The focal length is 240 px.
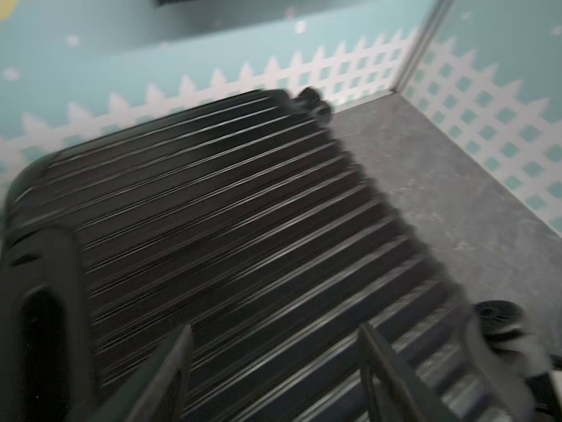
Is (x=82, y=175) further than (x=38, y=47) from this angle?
No

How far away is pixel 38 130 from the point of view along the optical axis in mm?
348

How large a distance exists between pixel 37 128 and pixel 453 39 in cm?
90.2

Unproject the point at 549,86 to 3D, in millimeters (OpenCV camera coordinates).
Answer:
(550, -239, 506)

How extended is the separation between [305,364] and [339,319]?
41 mm

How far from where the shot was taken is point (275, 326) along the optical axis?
0.603ft

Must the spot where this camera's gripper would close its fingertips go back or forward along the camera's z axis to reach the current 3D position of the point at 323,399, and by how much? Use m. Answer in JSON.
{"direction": "forward", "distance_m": 0.069}

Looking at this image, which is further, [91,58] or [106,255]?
[91,58]

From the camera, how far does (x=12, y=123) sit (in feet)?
1.065

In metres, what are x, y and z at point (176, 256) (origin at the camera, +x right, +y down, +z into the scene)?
(-0.091, 0.037, 0.201)

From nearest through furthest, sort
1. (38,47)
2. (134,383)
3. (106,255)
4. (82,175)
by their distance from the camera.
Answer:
(134,383) < (106,255) < (82,175) < (38,47)

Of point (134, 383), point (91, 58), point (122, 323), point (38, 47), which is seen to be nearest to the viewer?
point (134, 383)

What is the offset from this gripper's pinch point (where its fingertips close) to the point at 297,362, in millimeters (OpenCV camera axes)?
(16, 55, 78)

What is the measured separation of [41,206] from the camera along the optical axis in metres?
0.213

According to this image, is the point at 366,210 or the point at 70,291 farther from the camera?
the point at 366,210

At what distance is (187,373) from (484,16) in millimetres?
822

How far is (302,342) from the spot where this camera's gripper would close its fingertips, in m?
0.098

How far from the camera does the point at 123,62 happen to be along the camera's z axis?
0.348 meters

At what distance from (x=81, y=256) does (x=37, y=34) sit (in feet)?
0.964

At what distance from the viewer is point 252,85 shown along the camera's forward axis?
501mm

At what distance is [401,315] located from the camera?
199mm

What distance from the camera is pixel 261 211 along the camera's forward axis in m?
0.230

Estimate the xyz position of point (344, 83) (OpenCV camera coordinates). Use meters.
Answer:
(0.172, -0.326, 0.647)

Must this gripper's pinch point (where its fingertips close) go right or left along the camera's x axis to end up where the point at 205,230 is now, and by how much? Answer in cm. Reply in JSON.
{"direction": "left", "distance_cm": 6.5}

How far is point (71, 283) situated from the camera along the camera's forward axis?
7.24 inches

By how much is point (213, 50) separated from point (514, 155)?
0.723m

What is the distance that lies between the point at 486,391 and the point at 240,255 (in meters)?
0.206
